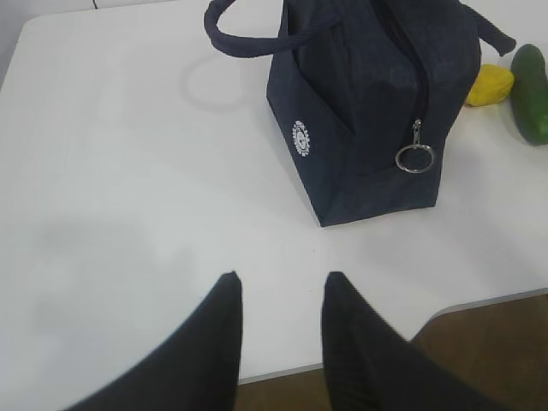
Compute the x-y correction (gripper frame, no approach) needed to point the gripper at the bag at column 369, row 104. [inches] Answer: 2.5 right and 1.0 up
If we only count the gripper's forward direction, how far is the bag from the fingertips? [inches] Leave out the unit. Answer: 7.7
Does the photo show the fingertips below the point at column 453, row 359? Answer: no
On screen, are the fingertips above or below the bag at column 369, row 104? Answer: below
